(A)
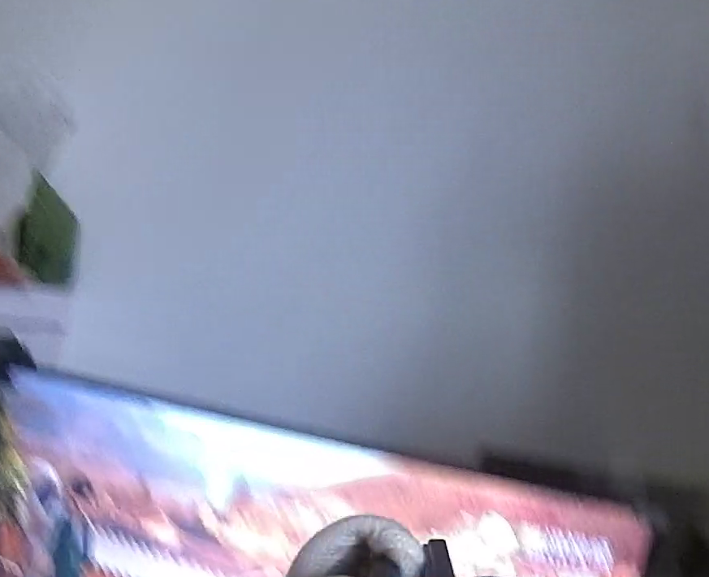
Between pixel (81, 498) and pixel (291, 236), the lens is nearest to pixel (81, 498).
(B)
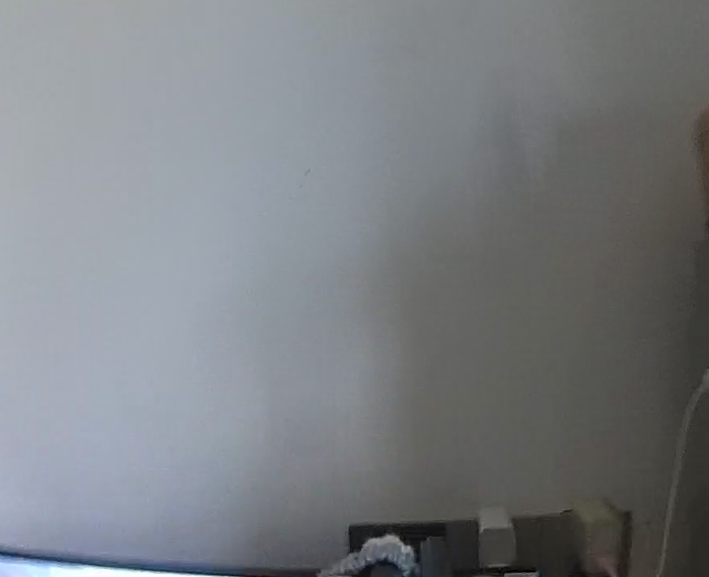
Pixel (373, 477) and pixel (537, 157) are 316 millimetres apart.
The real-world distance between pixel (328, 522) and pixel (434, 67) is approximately 424 millimetres.
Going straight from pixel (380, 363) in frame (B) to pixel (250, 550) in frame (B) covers 202 millimetres.
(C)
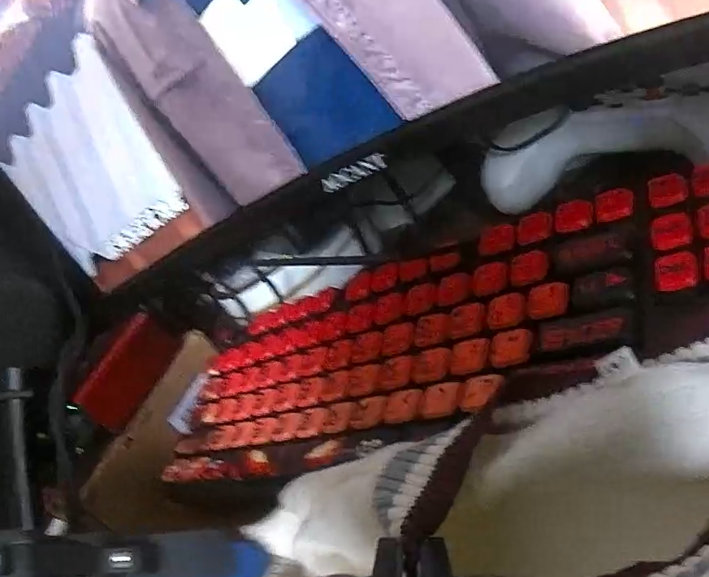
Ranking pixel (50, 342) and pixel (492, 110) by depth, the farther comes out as pixel (50, 342).
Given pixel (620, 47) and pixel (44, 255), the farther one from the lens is pixel (44, 255).
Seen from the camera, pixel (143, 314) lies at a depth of 430 millimetres.
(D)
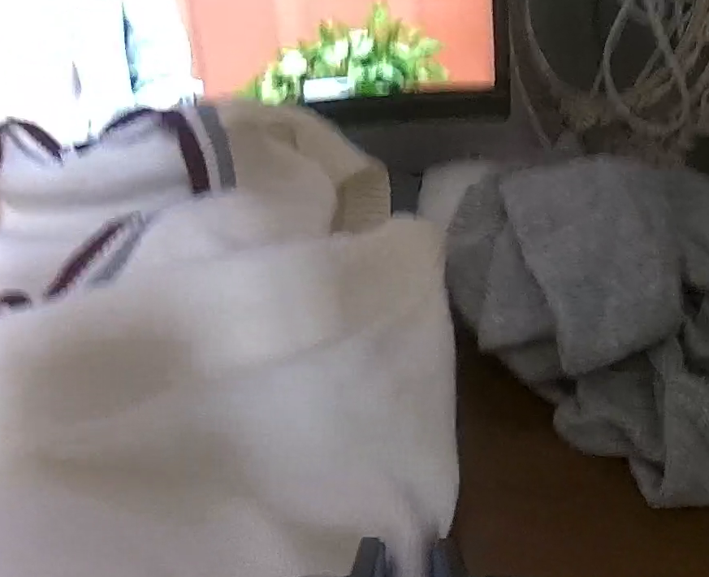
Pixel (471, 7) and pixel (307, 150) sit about 110 millimetres from each other.
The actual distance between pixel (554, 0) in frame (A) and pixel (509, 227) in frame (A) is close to 271 millimetres.
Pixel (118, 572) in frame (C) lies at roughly 154 millimetres from the camera.
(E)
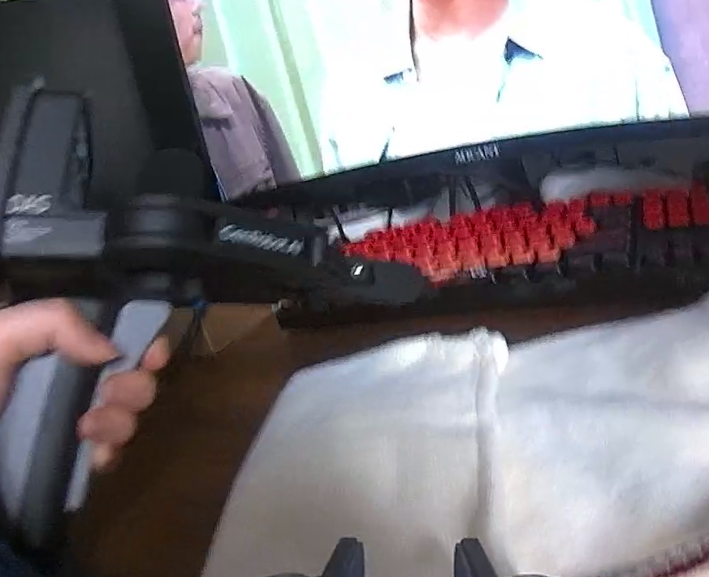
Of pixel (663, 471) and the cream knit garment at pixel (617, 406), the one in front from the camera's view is pixel (663, 471).
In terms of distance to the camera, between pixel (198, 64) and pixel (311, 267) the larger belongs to pixel (198, 64).
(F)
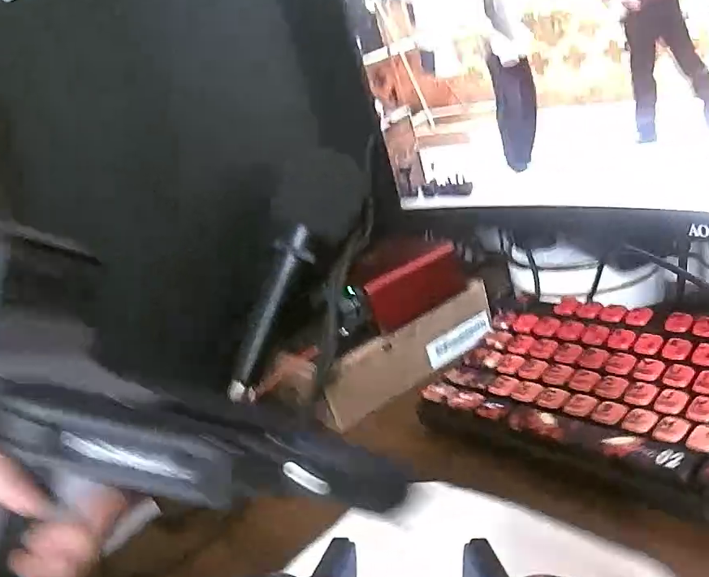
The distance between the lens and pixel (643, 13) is 292 millimetres.
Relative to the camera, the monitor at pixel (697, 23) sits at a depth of 267 millimetres.
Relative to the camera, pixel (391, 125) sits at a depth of 511 millimetres.
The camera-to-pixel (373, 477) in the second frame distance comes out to 492 millimetres.
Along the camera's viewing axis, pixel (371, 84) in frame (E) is 516 millimetres out.
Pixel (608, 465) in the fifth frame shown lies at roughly 200 millimetres from the camera.
